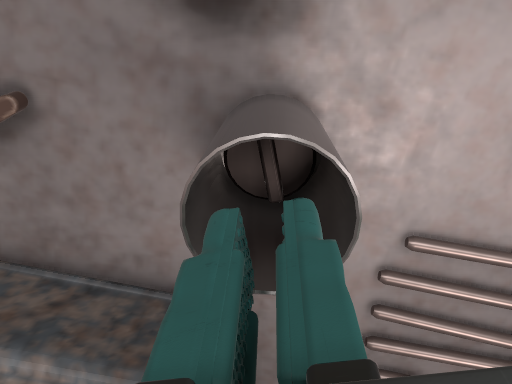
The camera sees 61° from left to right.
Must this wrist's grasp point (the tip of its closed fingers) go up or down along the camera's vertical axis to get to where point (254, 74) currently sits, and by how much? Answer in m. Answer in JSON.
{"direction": "up", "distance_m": 0.077}

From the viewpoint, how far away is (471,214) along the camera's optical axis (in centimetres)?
25.2

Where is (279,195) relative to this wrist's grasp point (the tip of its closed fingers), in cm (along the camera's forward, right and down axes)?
(6.7, 0.8, -1.5)

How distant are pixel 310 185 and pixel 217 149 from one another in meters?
0.098

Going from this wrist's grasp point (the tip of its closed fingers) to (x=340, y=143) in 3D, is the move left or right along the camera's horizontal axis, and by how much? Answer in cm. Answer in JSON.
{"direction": "right", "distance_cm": 4.2}

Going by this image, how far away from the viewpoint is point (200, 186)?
0.619 ft

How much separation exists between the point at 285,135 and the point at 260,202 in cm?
9.7

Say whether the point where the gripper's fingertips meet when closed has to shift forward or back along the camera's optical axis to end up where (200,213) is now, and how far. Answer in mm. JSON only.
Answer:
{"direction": "forward", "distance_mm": 33}

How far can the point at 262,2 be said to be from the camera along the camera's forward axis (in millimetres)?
210

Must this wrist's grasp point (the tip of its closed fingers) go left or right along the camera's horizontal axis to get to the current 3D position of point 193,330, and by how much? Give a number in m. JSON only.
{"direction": "left", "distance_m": 0.017}

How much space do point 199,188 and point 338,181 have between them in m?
0.061

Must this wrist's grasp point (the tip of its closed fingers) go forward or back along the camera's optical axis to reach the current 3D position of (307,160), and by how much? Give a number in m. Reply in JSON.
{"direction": "forward", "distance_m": 0.069}

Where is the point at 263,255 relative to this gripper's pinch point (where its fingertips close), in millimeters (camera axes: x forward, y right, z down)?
(44, -1, 12)

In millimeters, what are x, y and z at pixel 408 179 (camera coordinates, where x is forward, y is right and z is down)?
(244, 85, -7)

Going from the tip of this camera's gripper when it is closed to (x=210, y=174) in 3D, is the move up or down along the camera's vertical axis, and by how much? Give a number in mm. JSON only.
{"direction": "up", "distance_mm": 25}

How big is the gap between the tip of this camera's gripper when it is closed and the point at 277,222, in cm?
7.0

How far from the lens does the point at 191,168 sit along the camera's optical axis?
247 mm

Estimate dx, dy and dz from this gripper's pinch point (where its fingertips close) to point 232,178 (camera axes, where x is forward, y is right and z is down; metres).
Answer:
(0.076, -0.016, -0.023)

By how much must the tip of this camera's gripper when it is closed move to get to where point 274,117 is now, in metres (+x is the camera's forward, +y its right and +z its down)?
(0.021, 0.003, -0.046)

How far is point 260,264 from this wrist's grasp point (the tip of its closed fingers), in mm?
41
